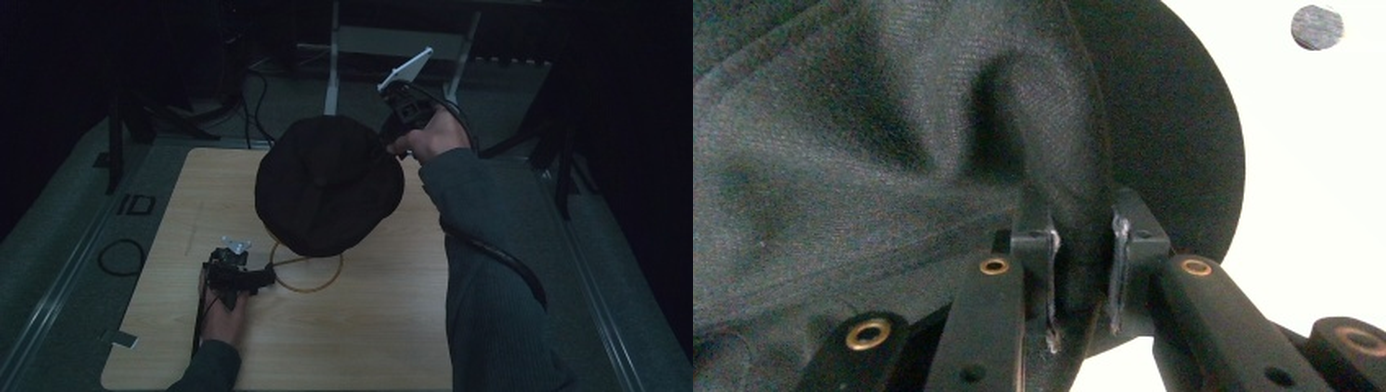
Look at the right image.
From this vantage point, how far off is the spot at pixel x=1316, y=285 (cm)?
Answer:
Its depth is about 33 cm.
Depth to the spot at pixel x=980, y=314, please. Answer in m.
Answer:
Roughly 0.06 m from the viewpoint.
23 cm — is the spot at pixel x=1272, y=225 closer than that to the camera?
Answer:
No.
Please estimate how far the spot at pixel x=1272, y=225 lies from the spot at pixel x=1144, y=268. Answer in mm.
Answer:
Best guess: 326 mm.
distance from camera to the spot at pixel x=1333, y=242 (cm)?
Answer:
It's roughly 33 cm from the lens.
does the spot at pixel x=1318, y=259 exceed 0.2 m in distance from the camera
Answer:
Yes.
